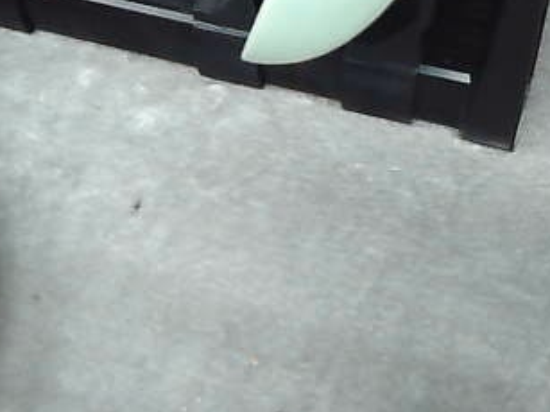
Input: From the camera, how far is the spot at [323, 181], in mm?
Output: About 257 mm.
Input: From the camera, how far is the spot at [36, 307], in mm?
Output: About 252 mm.
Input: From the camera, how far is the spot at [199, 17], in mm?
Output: About 263 mm.
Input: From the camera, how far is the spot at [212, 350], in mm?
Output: About 237 mm.
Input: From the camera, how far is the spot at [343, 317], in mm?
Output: About 236 mm.
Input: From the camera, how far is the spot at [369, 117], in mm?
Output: About 264 mm.
